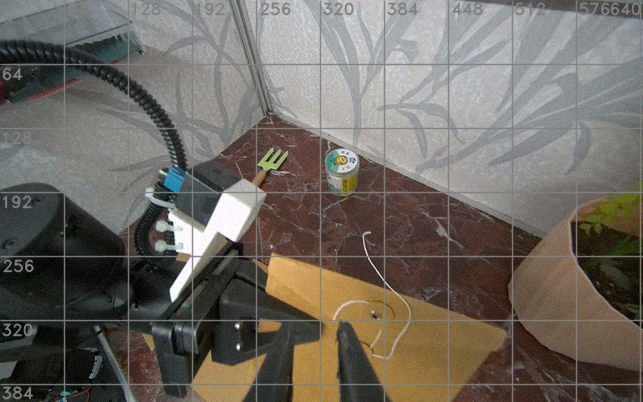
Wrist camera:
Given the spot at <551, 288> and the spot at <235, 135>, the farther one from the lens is the spot at <235, 135>.
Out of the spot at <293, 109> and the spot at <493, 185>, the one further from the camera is the spot at <293, 109>.
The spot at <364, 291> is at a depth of 16.3 cm.
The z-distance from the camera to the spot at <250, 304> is 16.4 cm.
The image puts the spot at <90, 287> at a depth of 15.2 cm.
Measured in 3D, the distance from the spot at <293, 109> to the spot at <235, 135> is 23.5 cm.
